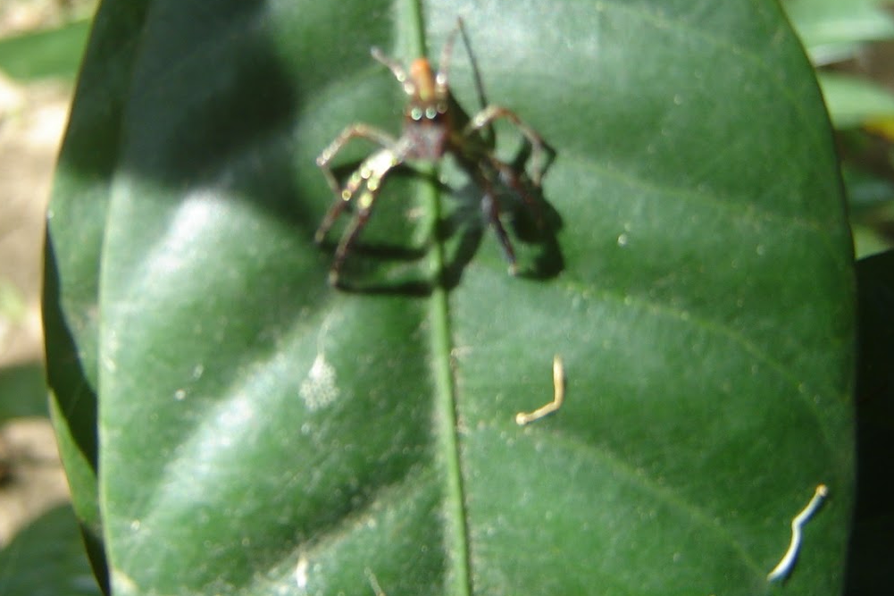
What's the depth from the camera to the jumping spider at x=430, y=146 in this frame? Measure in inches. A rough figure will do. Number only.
4
